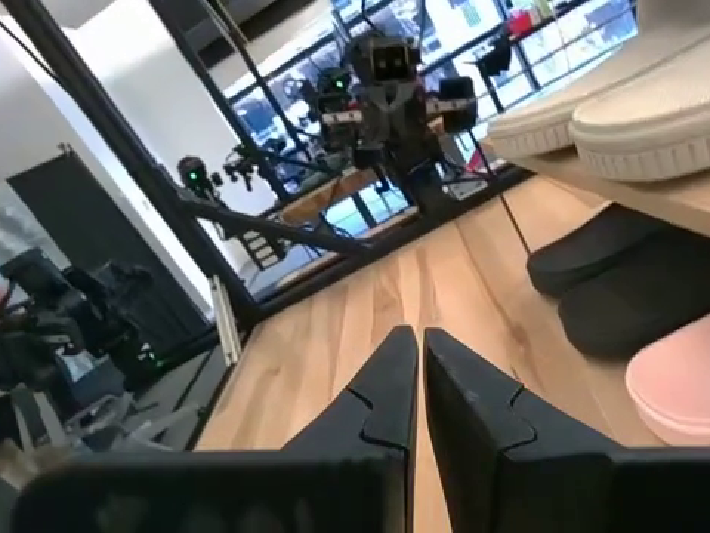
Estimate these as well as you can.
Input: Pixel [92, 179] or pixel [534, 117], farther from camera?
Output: pixel [92, 179]
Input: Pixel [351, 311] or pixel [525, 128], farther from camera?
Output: pixel [351, 311]
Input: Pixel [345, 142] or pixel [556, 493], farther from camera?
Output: pixel [345, 142]
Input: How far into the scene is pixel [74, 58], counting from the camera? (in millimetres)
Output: 670
